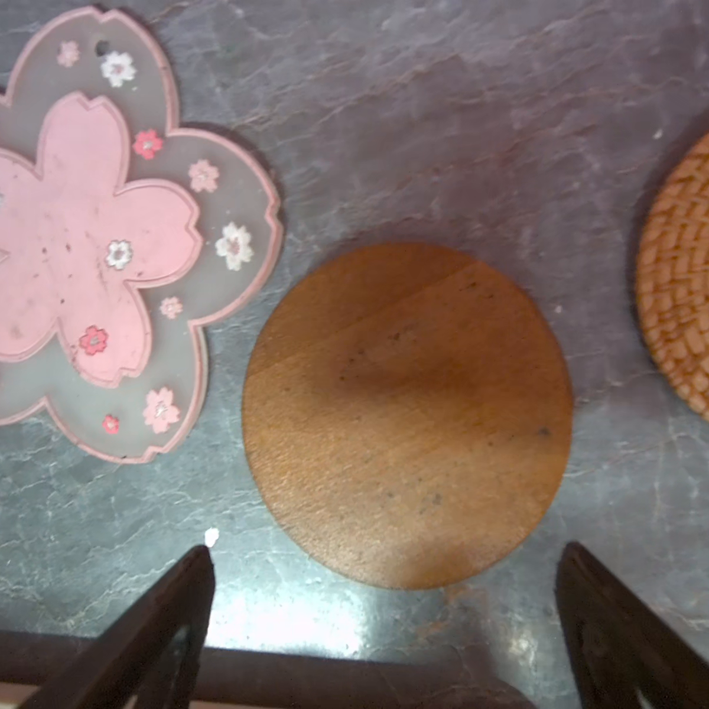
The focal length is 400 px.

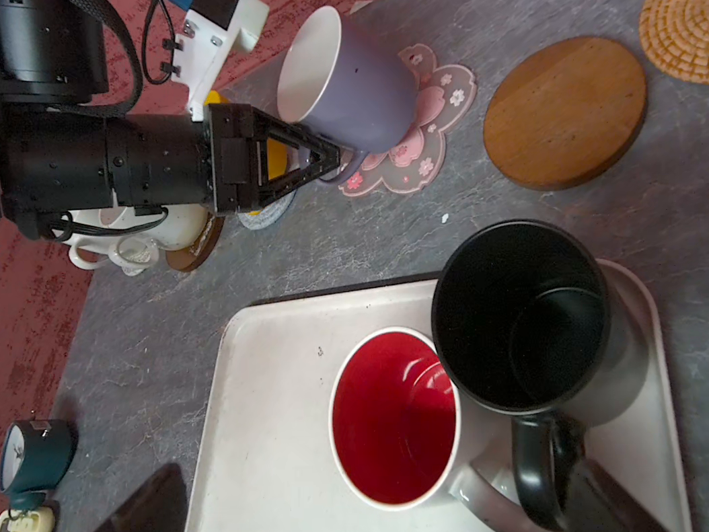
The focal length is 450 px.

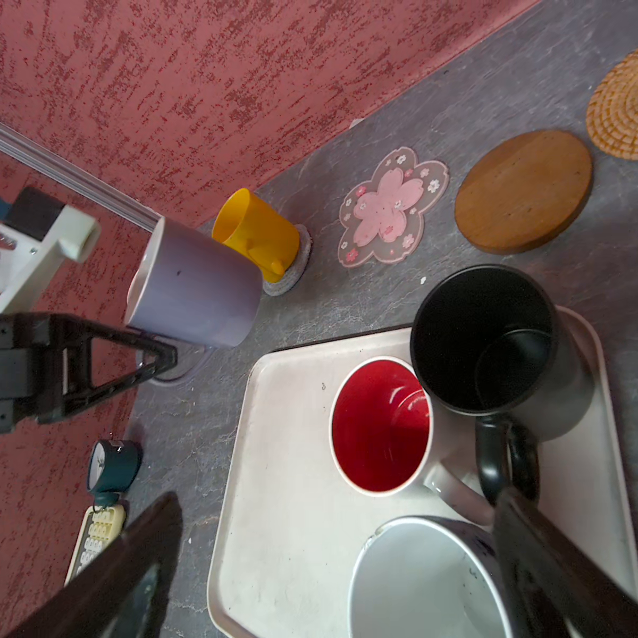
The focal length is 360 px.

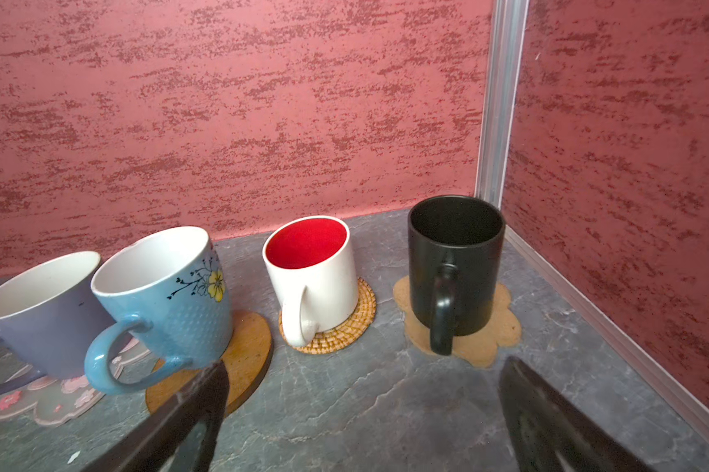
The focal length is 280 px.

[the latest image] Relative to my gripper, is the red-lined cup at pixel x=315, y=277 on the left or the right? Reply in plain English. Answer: Left.
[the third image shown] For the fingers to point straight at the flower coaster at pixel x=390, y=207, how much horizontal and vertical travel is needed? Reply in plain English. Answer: 0.065 meters to the right and 0.002 meters up, then it's aligned.
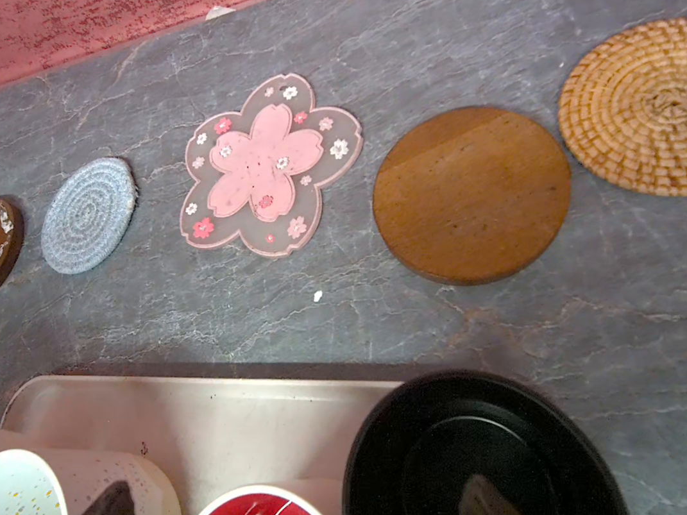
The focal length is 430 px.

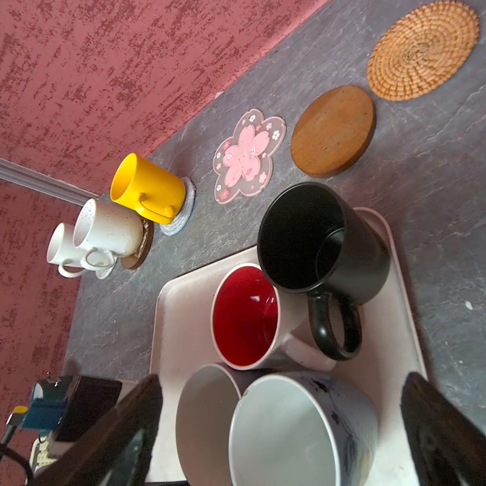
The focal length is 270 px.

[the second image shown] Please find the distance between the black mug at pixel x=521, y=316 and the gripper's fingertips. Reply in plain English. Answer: 0.213 meters from the fingertips.
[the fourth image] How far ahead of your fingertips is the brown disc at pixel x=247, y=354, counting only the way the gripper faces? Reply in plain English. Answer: Around 0.120 meters to go.
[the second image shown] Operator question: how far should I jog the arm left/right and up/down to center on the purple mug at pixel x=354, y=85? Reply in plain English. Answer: That's 0.014 meters to the left and 0.032 meters up.
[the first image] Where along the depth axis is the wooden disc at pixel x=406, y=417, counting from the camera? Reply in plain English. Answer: 0.132 meters.
